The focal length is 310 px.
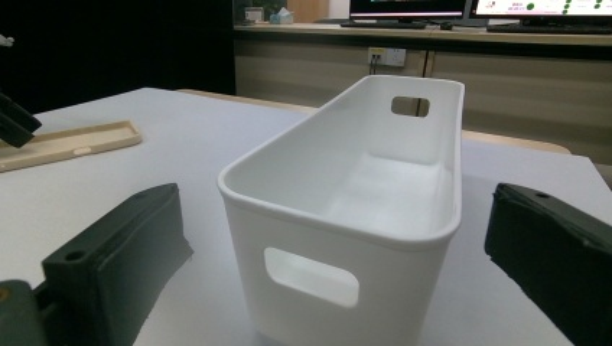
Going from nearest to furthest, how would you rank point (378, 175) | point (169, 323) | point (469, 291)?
point (169, 323)
point (469, 291)
point (378, 175)

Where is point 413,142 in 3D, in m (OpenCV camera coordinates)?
(0.122, -0.034, 0.352)

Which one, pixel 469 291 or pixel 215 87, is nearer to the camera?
pixel 469 291

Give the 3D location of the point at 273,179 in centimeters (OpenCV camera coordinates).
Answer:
(-1.9, 0.4, 18.3)

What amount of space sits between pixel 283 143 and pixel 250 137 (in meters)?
0.260

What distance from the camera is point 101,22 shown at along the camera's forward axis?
134.5 centimetres

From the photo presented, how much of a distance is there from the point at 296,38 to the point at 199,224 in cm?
117.6

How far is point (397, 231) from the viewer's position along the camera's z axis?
0.821 ft

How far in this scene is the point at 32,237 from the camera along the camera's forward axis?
0.823ft

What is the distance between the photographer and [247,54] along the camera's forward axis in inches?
69.73

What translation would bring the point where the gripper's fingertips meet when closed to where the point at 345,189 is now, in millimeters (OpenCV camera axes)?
(30, 10, 193)

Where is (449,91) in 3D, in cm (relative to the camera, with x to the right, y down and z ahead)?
(14.6, -8.2, 31.6)

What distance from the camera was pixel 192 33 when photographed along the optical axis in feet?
4.816

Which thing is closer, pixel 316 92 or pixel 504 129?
pixel 504 129

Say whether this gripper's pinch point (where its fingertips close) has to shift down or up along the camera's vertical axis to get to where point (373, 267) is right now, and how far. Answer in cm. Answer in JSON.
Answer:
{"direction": "down", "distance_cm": 2.7}

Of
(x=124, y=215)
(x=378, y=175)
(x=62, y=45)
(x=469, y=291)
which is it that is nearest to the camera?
(x=124, y=215)

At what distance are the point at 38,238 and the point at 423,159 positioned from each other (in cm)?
36.8

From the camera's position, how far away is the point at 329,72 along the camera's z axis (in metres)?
1.613

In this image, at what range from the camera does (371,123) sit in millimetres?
359

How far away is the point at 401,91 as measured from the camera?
0.343 metres

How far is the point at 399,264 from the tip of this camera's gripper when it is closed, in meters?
0.034

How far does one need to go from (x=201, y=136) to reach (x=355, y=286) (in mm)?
319

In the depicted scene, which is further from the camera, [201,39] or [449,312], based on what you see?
[201,39]

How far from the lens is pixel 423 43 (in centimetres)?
106.7

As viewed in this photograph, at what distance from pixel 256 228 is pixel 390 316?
0.204ft

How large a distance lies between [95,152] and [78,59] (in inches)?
47.82

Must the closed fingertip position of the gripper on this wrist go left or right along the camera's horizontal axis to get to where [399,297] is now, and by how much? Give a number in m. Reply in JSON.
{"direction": "right", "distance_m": 0.025}
